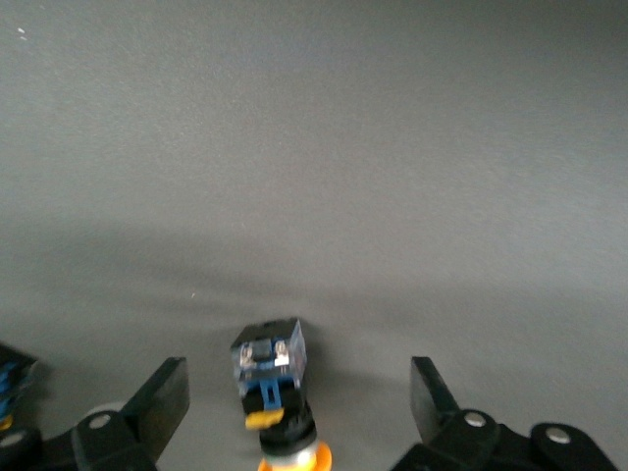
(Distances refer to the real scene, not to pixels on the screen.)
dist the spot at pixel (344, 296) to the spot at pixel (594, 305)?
I'd say 13.3 centimeters.

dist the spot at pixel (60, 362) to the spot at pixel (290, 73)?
I'd say 20.3 centimeters.

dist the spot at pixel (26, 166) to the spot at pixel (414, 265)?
I'd say 21.4 centimeters.

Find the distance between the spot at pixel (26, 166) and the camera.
20.2 centimeters, roughly.

